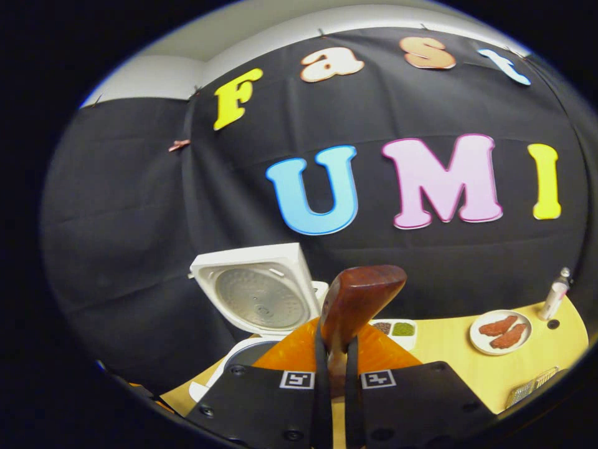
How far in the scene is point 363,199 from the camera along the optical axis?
567 mm

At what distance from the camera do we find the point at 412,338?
401 mm

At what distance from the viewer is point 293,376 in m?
0.06

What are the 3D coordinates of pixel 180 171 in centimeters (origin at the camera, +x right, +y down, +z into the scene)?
(-57.6, -28.3, 80.2)

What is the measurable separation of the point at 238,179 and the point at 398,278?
75.9 cm

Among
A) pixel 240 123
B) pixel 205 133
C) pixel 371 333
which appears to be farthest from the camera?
pixel 205 133

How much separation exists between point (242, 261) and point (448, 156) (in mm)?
606

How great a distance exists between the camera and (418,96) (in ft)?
1.36

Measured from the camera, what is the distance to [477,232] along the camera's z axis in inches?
16.83

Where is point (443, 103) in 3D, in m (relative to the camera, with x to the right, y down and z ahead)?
(0.421, -0.444, 0.385)

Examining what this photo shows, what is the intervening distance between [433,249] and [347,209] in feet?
1.01

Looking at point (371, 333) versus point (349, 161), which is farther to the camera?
point (349, 161)

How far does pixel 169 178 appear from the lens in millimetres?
787

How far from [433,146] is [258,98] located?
63.0cm

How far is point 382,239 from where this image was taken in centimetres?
56.9

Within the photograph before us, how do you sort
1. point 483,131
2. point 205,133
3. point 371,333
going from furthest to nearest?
1. point 205,133
2. point 483,131
3. point 371,333

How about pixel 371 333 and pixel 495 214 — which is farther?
pixel 495 214

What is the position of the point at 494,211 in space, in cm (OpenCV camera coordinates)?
(58.7, -5.4, 38.6)

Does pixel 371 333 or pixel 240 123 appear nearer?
pixel 371 333

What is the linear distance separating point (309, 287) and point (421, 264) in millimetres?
423

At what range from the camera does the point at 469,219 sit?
17.13 inches

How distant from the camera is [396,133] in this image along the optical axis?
47.8 centimetres

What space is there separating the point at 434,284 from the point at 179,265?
116.8 centimetres
